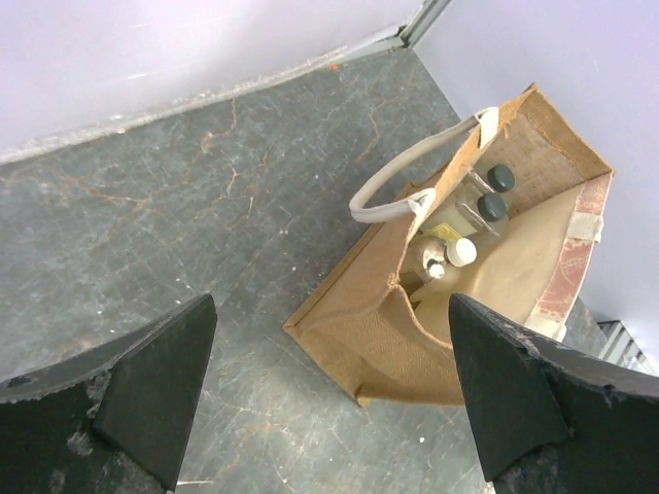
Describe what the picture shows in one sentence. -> A brown paper bag with a pale handle holds several capped bottles on a grey marbled surface, with two dark gripper fingers in the foreground.
Would you say the bag at (381, 341) is behind pixel (53, 155), depth-wise, from the camera's view? Yes or no? -> no
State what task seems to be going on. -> Possibly packing or unpacking bottles
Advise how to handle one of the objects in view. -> Grip a bottle gently but firmly by its cap or neck and lift it straight out of the bag.
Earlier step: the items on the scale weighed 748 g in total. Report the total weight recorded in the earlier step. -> 748 g
